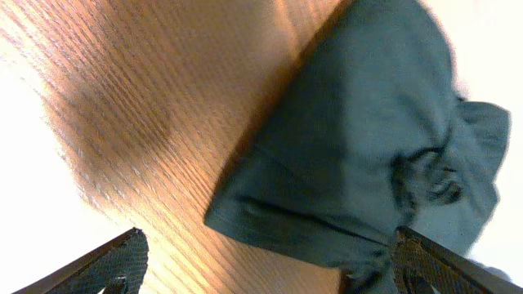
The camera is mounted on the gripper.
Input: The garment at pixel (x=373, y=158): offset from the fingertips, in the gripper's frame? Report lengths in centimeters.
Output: right 8.1 / down 2.1 / forward 10.0
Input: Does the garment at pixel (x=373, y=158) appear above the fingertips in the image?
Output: yes
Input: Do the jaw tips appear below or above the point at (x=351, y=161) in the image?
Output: below
